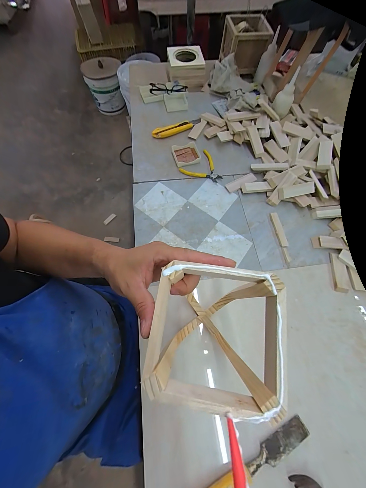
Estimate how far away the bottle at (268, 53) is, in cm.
66.0
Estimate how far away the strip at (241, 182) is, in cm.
54.6
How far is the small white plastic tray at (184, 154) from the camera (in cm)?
57.4
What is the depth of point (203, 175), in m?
0.55
